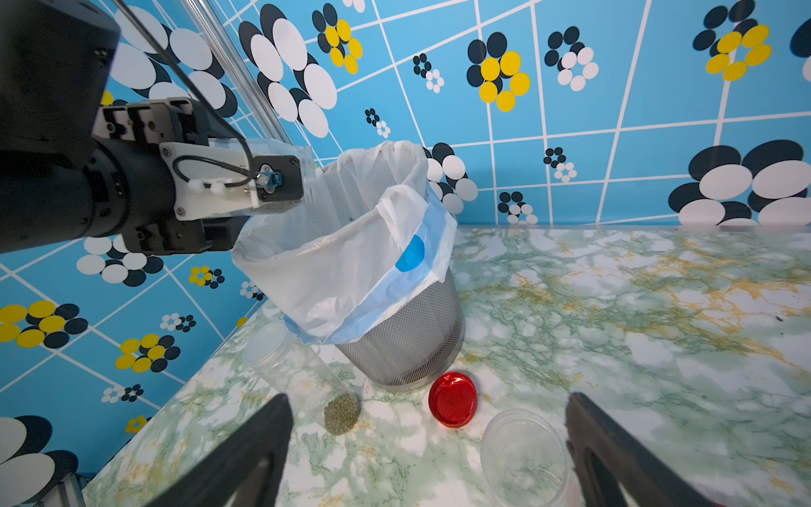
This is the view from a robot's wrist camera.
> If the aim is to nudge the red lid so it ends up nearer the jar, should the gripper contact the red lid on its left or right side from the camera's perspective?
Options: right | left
right
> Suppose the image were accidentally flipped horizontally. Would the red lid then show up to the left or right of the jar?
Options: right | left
left
